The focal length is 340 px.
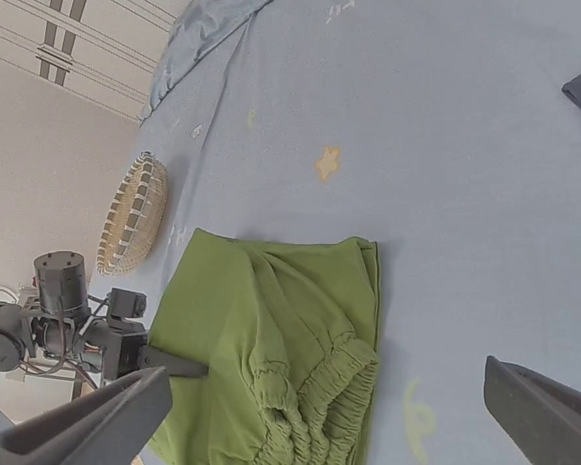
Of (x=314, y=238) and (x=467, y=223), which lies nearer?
(x=467, y=223)

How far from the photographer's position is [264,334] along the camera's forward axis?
9.17 inches

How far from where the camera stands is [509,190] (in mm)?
182

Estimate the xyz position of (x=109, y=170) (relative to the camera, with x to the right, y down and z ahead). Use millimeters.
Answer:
(-1443, -466, 2510)

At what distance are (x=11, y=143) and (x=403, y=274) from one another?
2.935 metres

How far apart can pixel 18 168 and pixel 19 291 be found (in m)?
1.064

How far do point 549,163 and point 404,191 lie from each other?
105 millimetres

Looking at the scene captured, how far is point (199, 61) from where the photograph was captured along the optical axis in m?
0.900

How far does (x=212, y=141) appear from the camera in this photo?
1.937ft

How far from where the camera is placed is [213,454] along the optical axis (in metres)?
0.250

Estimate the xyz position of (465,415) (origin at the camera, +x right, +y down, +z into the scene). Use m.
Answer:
(0.097, 0.106, 0.167)

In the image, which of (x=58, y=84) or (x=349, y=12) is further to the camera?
(x=58, y=84)

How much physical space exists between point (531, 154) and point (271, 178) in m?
0.280

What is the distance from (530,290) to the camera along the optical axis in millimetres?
159

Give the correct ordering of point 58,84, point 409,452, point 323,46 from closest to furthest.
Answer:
point 409,452
point 323,46
point 58,84

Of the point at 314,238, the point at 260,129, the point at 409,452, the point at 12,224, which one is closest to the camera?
the point at 409,452

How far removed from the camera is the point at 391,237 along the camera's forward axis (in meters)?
0.244

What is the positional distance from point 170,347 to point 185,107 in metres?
0.687

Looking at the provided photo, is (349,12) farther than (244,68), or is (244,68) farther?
(244,68)

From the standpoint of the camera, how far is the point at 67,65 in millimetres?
1816

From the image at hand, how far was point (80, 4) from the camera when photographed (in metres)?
1.322

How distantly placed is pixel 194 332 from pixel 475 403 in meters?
0.237

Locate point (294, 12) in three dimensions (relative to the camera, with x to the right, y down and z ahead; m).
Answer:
(0.002, -0.370, 0.507)
